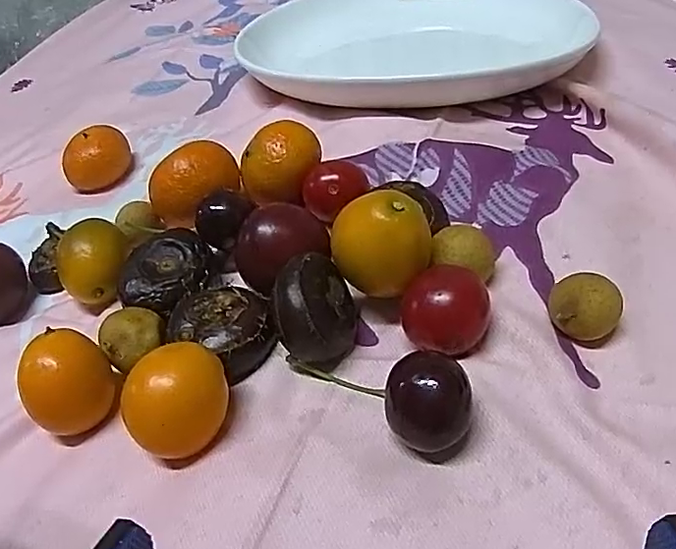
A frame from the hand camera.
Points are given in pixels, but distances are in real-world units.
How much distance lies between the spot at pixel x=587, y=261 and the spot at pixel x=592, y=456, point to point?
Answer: Around 94 mm, point to point.
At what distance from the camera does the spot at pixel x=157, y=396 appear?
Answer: About 182 mm from the camera.
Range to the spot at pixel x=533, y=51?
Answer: The spot at pixel x=533, y=51 sits about 398 mm away.
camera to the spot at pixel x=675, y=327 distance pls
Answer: That's 201 mm.
